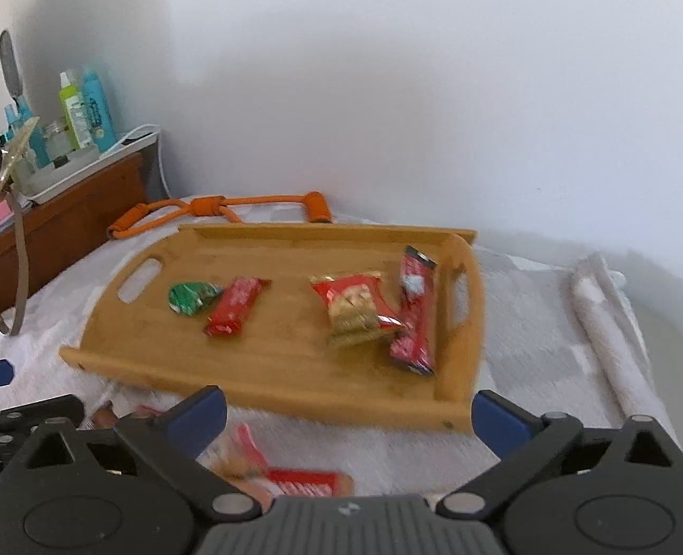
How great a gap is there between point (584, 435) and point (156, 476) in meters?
0.093

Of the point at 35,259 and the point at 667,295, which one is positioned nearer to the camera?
the point at 667,295

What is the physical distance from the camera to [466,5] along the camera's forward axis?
1.088ft

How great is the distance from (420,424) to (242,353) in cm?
15.6

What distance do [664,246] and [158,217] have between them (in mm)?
754

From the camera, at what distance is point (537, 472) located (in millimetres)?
62

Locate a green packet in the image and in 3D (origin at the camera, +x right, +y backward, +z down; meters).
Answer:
(192, 296), at (-0.139, -0.352, 0.017)

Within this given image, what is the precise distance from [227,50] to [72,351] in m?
0.480

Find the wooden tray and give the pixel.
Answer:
[270,376]

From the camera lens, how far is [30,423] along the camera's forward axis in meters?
0.141

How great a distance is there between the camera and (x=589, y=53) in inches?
11.42

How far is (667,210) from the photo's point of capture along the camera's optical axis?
0.316 metres

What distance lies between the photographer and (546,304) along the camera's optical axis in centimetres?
34.5

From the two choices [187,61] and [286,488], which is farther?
[187,61]

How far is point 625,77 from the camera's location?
28.0cm

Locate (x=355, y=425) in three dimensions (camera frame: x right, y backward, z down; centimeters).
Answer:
(0.9, -25.4, 9.9)

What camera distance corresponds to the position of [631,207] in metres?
0.343

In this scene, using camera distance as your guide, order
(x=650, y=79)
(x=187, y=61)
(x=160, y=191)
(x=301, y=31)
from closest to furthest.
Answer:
(x=650, y=79) < (x=301, y=31) < (x=187, y=61) < (x=160, y=191)

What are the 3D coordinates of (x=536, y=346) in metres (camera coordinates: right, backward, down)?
(0.163, -0.301, 0.057)
